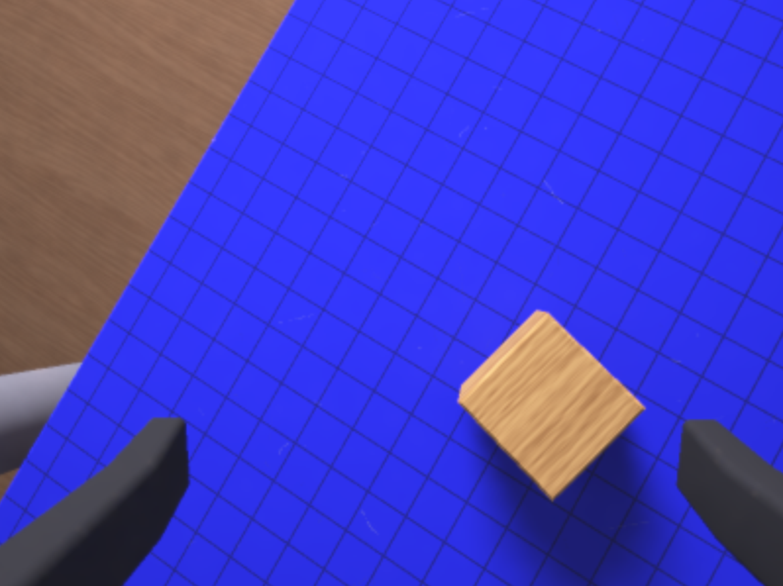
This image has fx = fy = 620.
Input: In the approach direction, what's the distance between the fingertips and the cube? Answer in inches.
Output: 4.7 inches
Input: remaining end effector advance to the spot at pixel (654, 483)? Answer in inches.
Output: 5.8 inches
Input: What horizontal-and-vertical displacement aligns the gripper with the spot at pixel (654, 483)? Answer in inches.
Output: 4.6 inches to the right; 4.2 inches down
